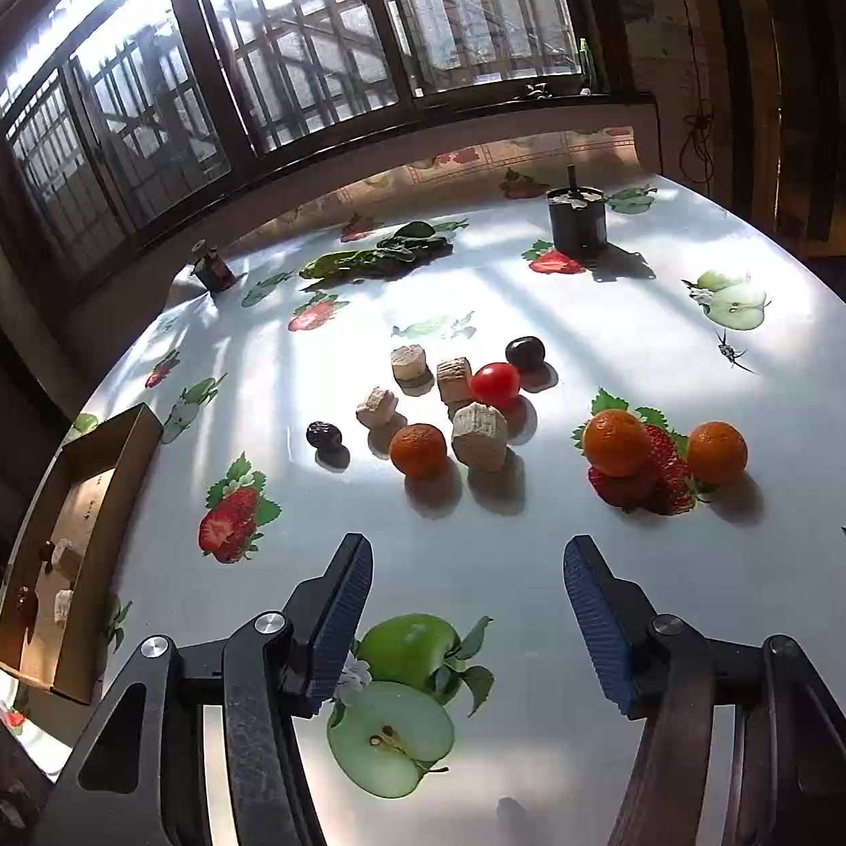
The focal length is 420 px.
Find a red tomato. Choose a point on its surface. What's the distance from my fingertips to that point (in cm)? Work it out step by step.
Where the fingertips would meet: pixel (468, 548), depth ~ 12.9 cm
Red tomato: pixel (496, 383), depth ~ 24.1 cm
Forward = object depth - fingertip depth = 24.1 - 12.9 = 11.2 cm
Right of the fingertips ~ 1.7 cm
Down from the fingertips ~ -6.6 cm
Total distance = sqrt(forward**2 + right**2 + down**2) = sqrt(11.2**2 + 1.7**2 + (-6.6)**2) = 13.1 cm
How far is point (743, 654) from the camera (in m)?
0.064
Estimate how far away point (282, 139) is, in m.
1.059
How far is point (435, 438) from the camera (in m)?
0.224
